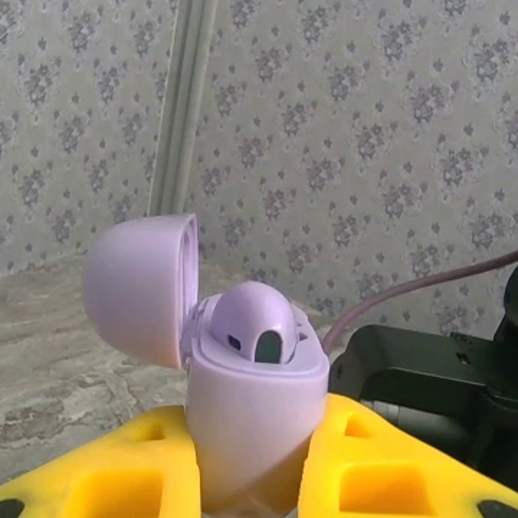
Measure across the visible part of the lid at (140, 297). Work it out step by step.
Physical span: about 2.0 cm
Edges: (140, 219), (140, 359)
Span in the image = 359 - 219 = 140 px
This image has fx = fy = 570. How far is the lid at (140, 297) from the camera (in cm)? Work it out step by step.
Depth = focal length * physical span / span in the image = 570 * 2.0 / 140 = 8.1 cm
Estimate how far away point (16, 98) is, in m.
0.651
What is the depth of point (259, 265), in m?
0.885
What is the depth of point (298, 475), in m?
0.078
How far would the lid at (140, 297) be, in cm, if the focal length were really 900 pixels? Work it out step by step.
Depth = focal length * physical span / span in the image = 900 * 2.0 / 140 = 12.9 cm
